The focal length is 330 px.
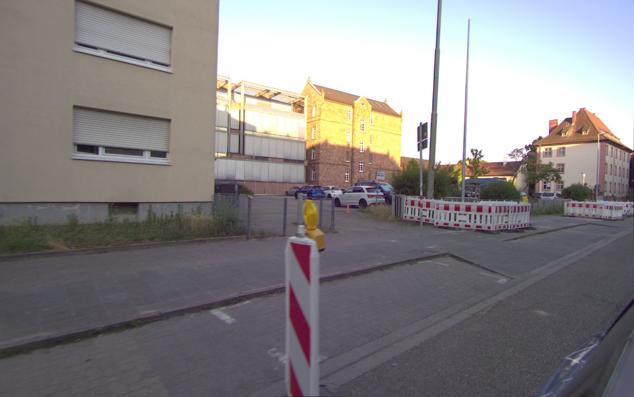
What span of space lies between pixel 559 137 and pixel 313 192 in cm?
5927

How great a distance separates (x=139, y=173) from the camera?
9.79m

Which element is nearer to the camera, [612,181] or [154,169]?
[154,169]

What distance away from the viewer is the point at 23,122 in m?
8.16

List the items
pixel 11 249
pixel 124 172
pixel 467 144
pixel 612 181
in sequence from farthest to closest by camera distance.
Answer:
pixel 612 181 > pixel 467 144 > pixel 124 172 > pixel 11 249

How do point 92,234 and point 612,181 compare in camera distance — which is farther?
point 612,181

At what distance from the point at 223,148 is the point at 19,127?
135ft

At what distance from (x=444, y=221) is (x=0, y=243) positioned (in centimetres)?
1321

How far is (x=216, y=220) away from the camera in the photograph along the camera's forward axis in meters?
8.78

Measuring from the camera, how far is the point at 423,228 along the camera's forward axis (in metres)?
12.7

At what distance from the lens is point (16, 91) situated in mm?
8071

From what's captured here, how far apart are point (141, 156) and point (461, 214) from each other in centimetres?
1479

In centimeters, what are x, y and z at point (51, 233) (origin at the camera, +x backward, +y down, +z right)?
(-701, 80, -559)

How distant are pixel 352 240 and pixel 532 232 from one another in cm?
774

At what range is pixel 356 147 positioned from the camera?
63.6 metres

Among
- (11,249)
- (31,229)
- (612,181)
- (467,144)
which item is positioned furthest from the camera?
(612,181)

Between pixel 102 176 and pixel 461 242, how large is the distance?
34.2ft

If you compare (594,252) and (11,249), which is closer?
(11,249)

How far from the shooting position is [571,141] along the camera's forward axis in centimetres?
6356

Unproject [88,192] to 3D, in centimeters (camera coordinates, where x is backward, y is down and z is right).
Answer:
(-903, -6, -619)

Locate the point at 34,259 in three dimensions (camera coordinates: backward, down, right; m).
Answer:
(-5.81, 1.10, -4.93)

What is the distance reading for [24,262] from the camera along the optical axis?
562 cm

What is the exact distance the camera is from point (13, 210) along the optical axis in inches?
322
